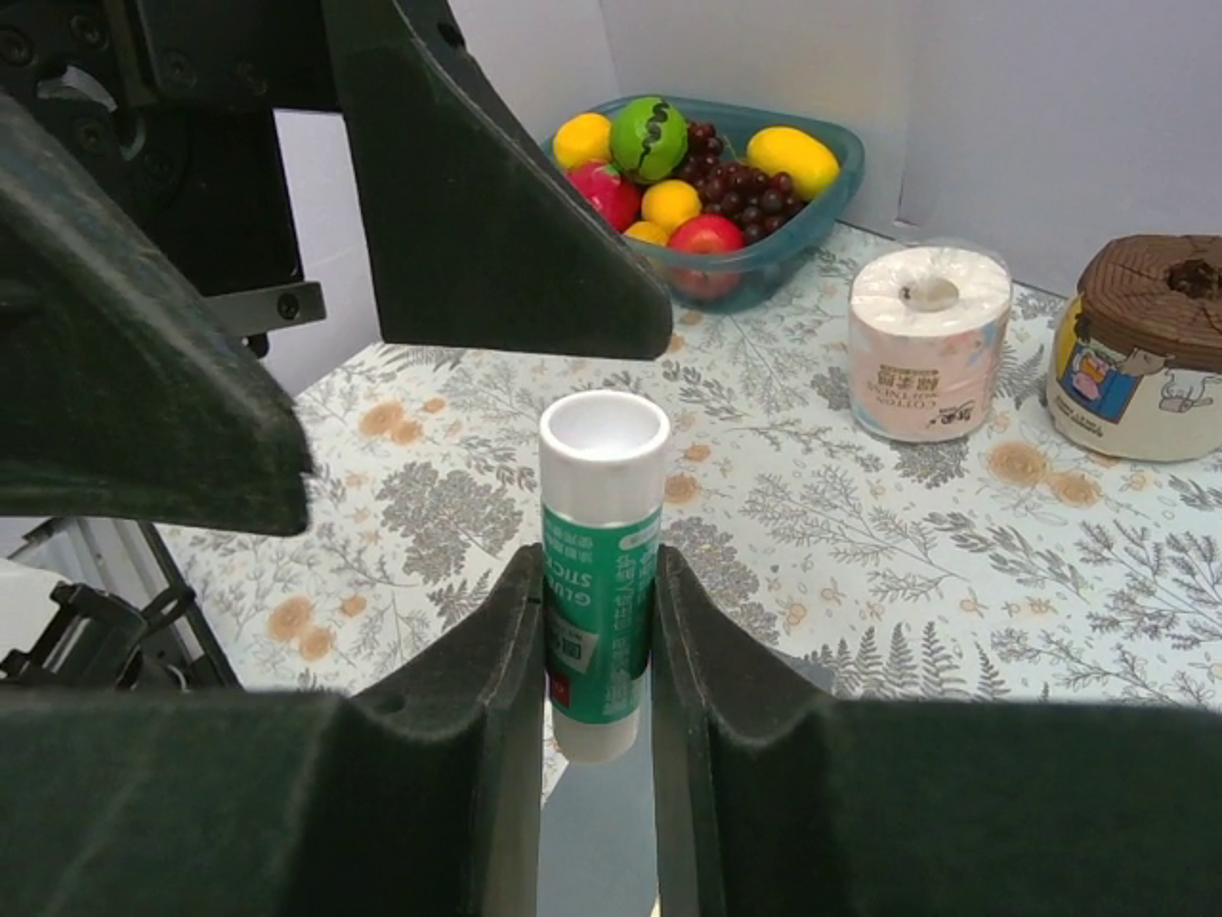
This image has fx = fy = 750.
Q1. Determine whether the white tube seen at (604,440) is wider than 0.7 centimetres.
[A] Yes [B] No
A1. [A] Yes

